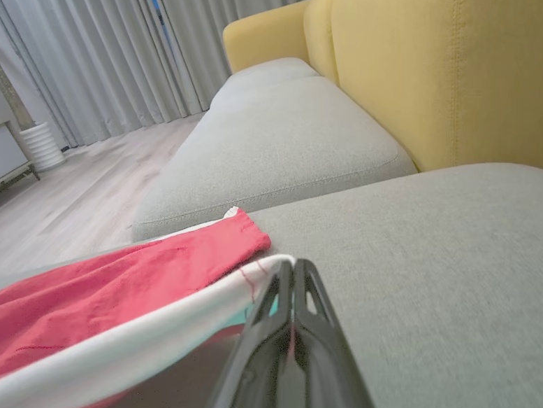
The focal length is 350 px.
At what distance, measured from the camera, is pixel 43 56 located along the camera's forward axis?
11.480ft

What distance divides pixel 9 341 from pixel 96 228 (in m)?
1.469

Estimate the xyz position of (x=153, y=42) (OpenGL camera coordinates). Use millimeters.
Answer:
(-1104, 1504, -3456)

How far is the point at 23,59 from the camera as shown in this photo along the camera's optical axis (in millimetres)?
3481

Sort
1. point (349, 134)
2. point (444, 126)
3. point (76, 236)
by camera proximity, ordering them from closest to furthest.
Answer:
point (444, 126), point (349, 134), point (76, 236)

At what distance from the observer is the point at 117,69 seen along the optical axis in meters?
3.542

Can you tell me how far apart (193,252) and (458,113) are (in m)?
0.449

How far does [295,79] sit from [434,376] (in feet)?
4.993

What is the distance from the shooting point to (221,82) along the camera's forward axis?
3.615 metres

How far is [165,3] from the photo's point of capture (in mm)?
3342

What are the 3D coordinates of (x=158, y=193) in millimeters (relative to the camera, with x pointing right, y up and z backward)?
(-230, 20, -720)

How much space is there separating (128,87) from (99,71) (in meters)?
0.294

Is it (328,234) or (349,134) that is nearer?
(328,234)

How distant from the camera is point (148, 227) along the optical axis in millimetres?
655

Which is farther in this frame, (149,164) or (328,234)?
(149,164)

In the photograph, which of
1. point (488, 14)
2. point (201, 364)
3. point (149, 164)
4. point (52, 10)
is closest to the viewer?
point (201, 364)

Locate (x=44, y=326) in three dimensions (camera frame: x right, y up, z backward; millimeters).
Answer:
(-184, -99, -275)

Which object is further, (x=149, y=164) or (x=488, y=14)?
(x=149, y=164)

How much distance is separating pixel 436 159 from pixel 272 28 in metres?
2.303

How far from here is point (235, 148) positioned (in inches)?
30.98

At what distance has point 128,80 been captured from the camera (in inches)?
142.29

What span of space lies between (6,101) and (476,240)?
146.59 inches

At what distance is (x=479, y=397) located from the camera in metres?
0.177
